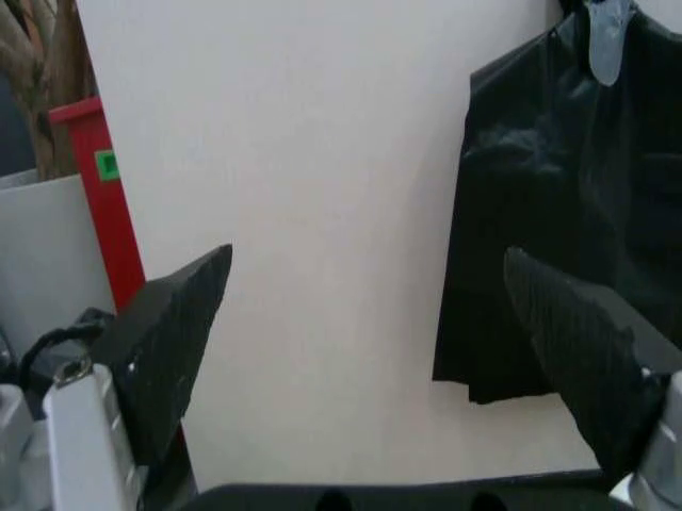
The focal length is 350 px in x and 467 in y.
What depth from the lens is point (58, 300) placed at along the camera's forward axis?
69.4 cm

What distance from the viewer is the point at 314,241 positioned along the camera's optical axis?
48.6 cm

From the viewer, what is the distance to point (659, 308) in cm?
44.3

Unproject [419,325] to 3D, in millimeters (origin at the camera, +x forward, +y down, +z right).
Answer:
(516, 74, 117)

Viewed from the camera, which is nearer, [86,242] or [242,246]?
[242,246]

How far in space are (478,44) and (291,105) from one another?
0.777 feet

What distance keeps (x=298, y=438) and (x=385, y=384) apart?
0.527ft

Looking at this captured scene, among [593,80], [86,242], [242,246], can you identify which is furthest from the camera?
[86,242]

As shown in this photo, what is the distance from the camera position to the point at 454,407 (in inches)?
21.75

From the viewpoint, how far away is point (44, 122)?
0.746m

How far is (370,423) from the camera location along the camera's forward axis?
0.562 m

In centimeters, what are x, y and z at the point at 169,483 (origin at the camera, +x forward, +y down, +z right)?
(65.3, 32.1, -32.6)

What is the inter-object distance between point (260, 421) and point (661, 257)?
0.582 metres

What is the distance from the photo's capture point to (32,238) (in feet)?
2.177

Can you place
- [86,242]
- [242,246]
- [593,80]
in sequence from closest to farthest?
[593,80] → [242,246] → [86,242]

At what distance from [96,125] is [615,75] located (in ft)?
2.449

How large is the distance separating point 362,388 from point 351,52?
36.5 centimetres

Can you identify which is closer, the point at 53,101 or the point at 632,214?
the point at 632,214

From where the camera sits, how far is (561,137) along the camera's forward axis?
379mm

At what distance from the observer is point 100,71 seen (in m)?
0.432

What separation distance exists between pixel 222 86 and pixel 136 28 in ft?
0.369

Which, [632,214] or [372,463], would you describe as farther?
[372,463]

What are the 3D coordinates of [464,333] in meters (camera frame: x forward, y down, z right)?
(0.448, 0.072, 0.160)
